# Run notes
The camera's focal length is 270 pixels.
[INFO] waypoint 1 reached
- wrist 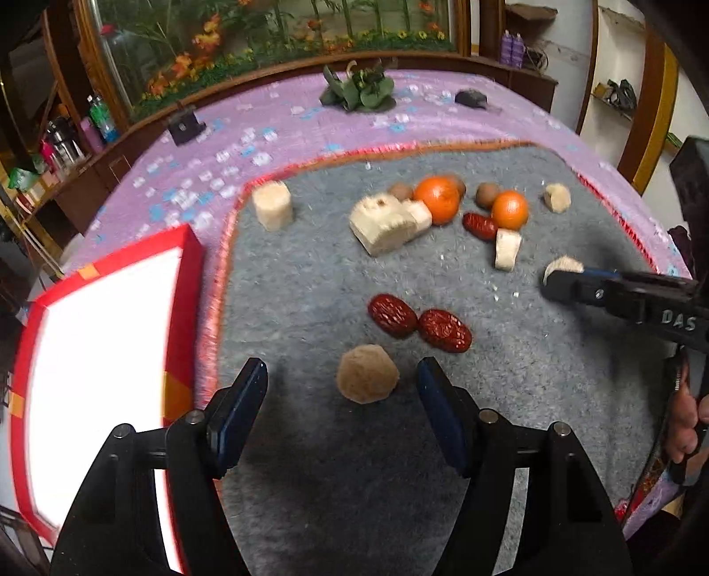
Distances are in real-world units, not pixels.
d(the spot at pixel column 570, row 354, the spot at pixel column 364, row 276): 14.4 centimetres
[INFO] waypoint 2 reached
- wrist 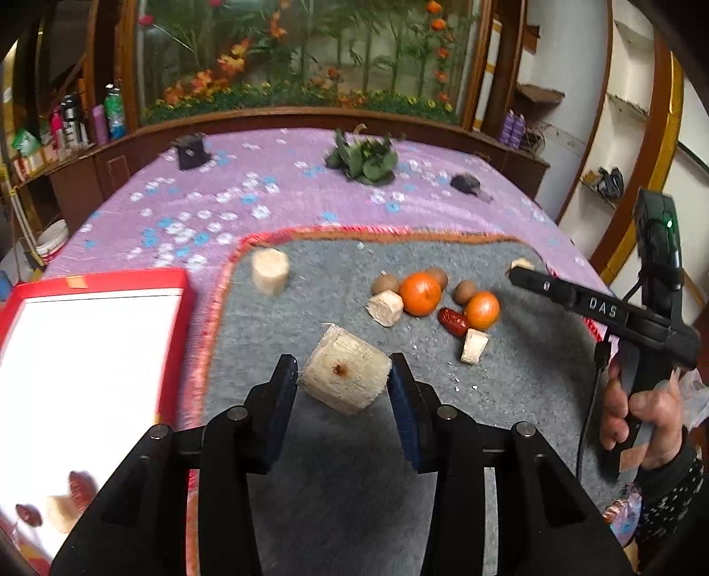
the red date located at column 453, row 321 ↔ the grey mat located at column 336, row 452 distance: 13.2 centimetres
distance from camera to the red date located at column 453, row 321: 20.4 centimetres
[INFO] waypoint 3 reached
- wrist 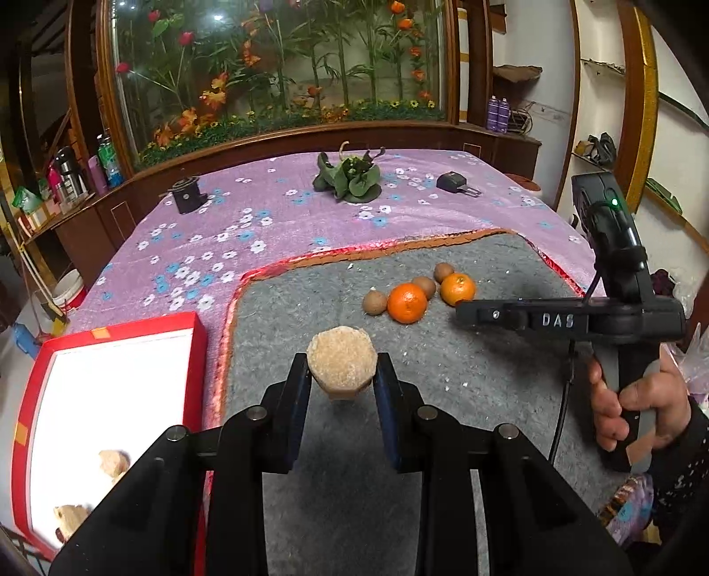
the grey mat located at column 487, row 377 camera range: 19.1 centimetres
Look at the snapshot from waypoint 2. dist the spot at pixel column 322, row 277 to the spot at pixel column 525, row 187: 170.0 centimetres
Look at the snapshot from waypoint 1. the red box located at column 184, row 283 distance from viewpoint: 16.0 centimetres
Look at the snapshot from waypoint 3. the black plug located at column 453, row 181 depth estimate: 44.7 centimetres
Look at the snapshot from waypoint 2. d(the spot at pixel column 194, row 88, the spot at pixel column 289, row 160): 103.4 centimetres
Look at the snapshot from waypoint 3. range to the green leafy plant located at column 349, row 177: 44.9 centimetres
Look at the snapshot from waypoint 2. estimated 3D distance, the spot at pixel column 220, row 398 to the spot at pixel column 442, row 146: 152.5 centimetres
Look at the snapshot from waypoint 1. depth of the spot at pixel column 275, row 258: 18.8 centimetres
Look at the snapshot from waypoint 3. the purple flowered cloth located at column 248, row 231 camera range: 38.8 centimetres
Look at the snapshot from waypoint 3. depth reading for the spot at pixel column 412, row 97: 118.5 centimetres
